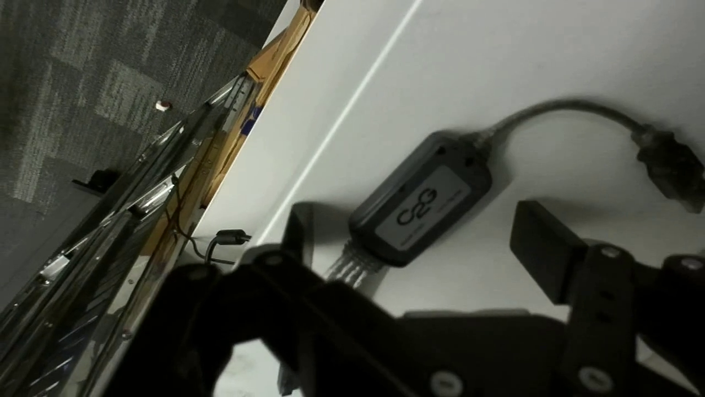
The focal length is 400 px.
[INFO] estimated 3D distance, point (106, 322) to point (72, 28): 1396 millimetres
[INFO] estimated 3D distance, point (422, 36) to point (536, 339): 103 millimetres
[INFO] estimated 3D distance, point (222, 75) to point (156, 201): 912 millimetres
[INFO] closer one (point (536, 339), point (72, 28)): point (536, 339)
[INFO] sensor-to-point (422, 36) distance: 140 millimetres
